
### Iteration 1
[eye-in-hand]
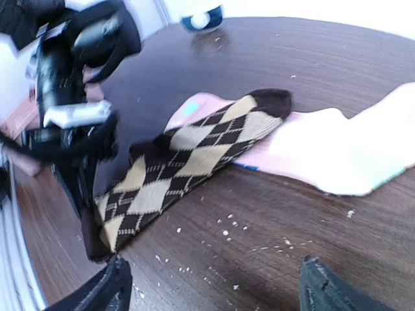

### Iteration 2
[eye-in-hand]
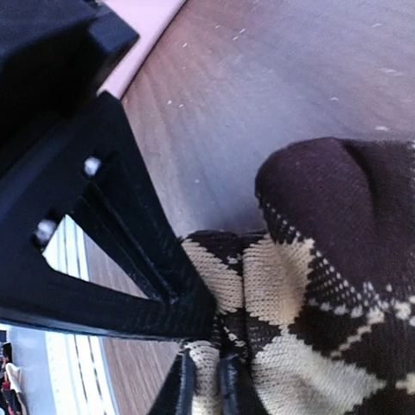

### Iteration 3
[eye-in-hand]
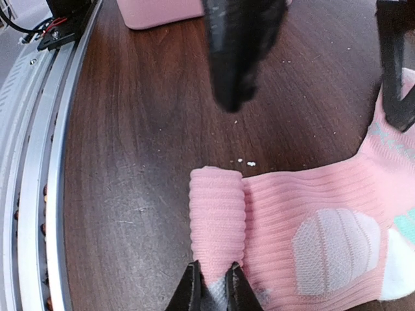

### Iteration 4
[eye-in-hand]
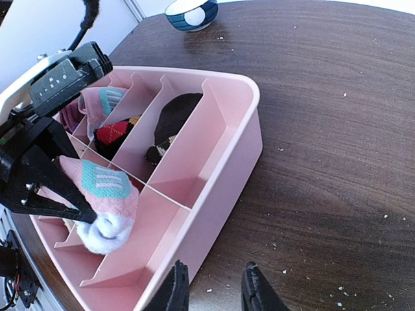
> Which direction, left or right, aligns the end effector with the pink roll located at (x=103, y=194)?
left
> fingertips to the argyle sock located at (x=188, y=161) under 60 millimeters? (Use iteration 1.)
no
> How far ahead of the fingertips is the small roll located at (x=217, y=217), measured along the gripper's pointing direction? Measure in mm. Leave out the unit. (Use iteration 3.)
11
